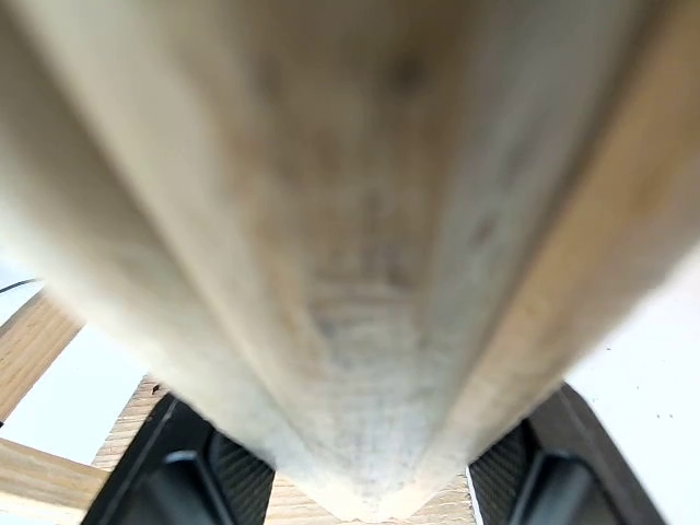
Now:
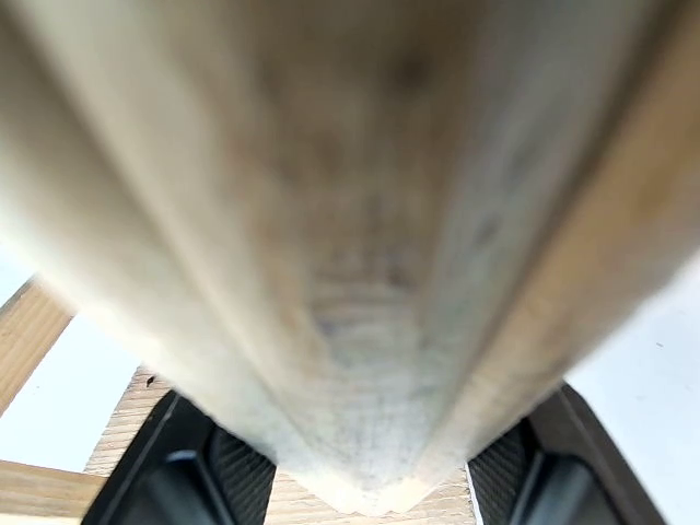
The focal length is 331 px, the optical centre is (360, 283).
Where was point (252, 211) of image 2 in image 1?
moved
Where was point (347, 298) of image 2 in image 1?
moved
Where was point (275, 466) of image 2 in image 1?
on the gripper
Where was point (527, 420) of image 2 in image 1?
on the gripper
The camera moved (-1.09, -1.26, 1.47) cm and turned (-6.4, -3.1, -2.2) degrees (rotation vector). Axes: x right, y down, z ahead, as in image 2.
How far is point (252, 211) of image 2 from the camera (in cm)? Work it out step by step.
In image 1: it moved, so can't triangulate
Depth by eye ~ 3.7 cm
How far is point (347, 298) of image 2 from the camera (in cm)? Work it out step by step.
In image 1: it moved, so can't triangulate
Depth by eye ~ 4.3 cm
